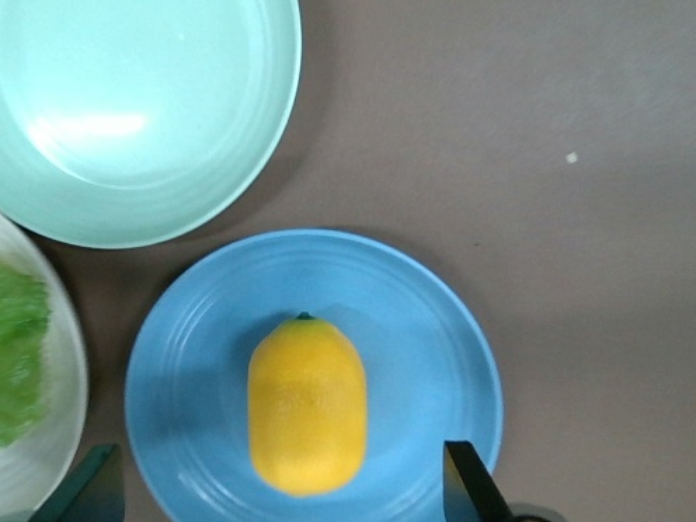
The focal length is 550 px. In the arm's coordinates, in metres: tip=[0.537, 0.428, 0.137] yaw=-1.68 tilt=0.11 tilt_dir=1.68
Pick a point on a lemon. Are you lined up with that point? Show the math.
Lemon: at (308, 420)
Going straight down, the gripper lands at: (312, 363)
Error right in the image ≈ -0.001 m
Error up in the image ≈ -0.023 m
Image right, in the arm's axes = (cos(yaw), sin(yaw)) = (cos(-1.68), sin(-1.68)) = (-0.109, -0.994)
Image up, in the arm's axes = (-sin(yaw), cos(yaw)) = (0.994, -0.109)
Move = error right × image right + error up × image up = -0.001 × (-0.109, -0.994) + (-0.023) × (0.994, -0.109) = (-0.023, 0.004) m
Target = tip + move = (0.537, 0.428) + (-0.023, 0.004) = (0.514, 0.432) m
Distance to move = √((-0.023)² + 0.004²) = 0.023 m
Lined up (within 0.02 m)? 0.023 ≥ 0.02, so no
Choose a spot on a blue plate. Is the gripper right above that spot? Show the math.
Blue plate: at (432, 378)
Going straight down, the gripper lands at: (312, 363)
Error right in the image ≈ 0.059 m
Error up in the image ≈ -0.022 m
Image right, in the arm's axes = (cos(yaw), sin(yaw)) = (cos(-1.68), sin(-1.68)) = (-0.109, -0.994)
Image up, in the arm's axes = (-sin(yaw), cos(yaw)) = (0.994, -0.109)
Move = error right × image right + error up × image up = 0.059 × (-0.109, -0.994) + (-0.022) × (0.994, -0.109) = (-0.028, -0.056) m
Target = tip + move = (0.537, 0.428) + (-0.028, -0.056) = (0.509, 0.372) m
Distance to move = √((-0.028)² + (-0.056)²) = 0.063 m
Lined up (within 0.02 m)? 0.063 ≥ 0.02, so no
